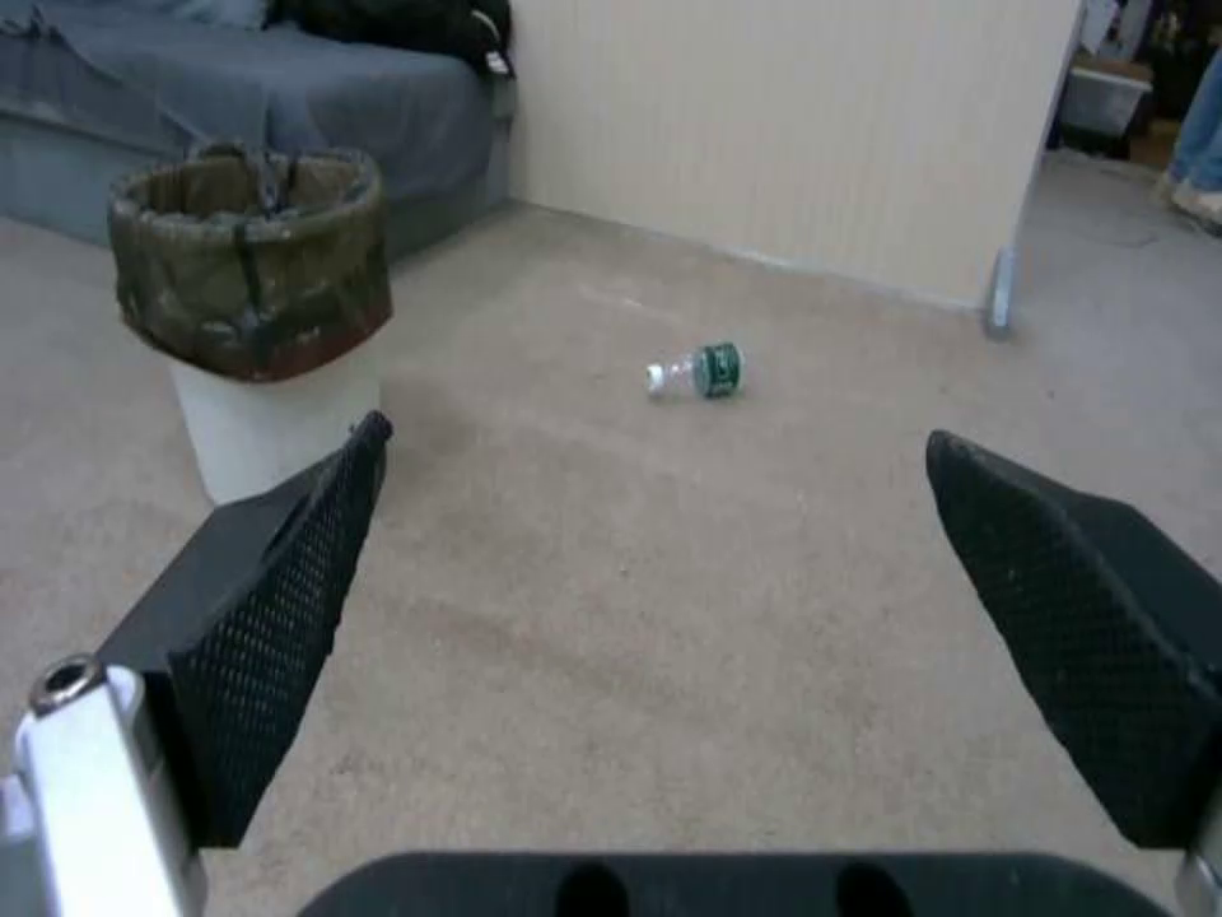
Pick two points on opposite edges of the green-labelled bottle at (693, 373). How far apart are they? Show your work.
Real size ~ 15.3 cm
Endpoints: (645, 381), (742, 367)
Size in pixels = sqrt((742 - 645)**2 + (381 - 367)**2) = 98 px
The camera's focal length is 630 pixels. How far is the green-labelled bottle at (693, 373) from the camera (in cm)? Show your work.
Depth = focal length * real size / size in pixels = 630 * 15.3 / 98 = 98.4 cm
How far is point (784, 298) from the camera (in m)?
1.341
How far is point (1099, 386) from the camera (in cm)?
114.6
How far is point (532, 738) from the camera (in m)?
0.517
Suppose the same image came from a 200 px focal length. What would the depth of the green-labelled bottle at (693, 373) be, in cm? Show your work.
Depth = focal length * real size / size in pixels = 200 * 15.3 / 98 = 31.2 cm
